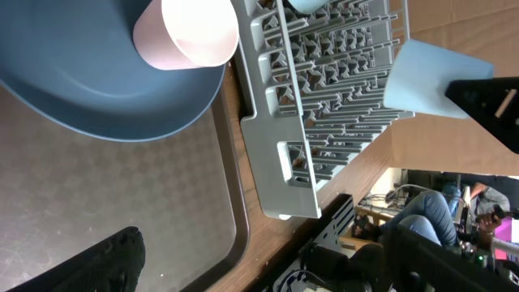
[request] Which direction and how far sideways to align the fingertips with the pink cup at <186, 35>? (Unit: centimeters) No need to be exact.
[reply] Left by 6 cm.
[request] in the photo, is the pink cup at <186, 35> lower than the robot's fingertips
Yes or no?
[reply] No.
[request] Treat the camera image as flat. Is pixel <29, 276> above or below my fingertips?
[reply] Below.
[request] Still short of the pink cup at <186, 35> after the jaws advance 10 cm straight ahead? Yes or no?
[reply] Yes.
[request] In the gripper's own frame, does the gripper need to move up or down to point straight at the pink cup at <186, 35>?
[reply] Up.
